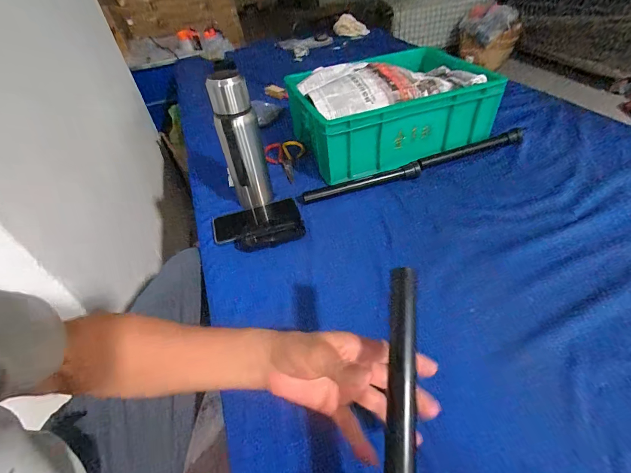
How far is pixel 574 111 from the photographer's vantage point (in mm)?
801

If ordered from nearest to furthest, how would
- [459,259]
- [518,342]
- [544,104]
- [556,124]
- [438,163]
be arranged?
1. [518,342]
2. [459,259]
3. [438,163]
4. [556,124]
5. [544,104]

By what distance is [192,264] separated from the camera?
0.568m

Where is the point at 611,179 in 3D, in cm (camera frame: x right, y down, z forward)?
(54.5, -10.5, 58.7)

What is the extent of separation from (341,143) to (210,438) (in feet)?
2.949

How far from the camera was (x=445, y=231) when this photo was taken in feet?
1.774

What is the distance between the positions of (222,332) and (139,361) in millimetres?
88

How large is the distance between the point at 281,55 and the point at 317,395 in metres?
1.396

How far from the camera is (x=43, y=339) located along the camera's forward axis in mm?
299

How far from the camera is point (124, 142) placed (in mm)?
917

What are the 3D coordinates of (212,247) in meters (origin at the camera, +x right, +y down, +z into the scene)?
(-0.181, 0.019, 0.558)

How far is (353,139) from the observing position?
0.613 metres

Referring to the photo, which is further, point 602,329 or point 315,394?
point 602,329

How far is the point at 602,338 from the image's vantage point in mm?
389

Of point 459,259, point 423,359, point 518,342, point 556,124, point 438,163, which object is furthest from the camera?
point 556,124

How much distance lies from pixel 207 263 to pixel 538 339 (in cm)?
48.3

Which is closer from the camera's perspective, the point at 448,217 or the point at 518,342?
the point at 518,342

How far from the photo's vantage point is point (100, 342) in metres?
0.329

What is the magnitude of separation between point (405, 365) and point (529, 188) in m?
0.496

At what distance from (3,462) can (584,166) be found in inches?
35.25

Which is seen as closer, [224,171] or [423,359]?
[423,359]

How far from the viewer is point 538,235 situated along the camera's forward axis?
51.8cm

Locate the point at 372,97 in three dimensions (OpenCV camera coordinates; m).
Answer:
(0.115, -0.279, 0.639)
